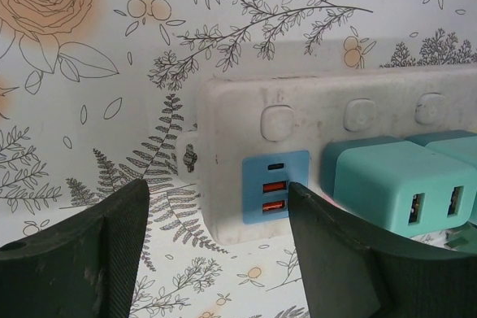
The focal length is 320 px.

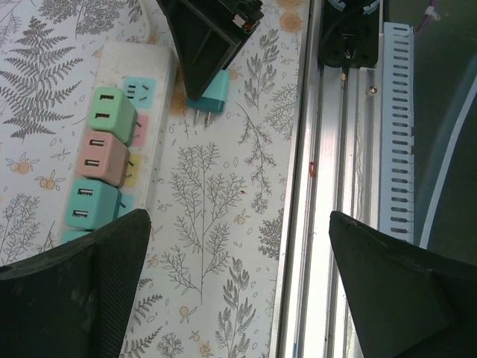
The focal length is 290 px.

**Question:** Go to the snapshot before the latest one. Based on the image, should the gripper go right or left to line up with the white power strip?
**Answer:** Right.

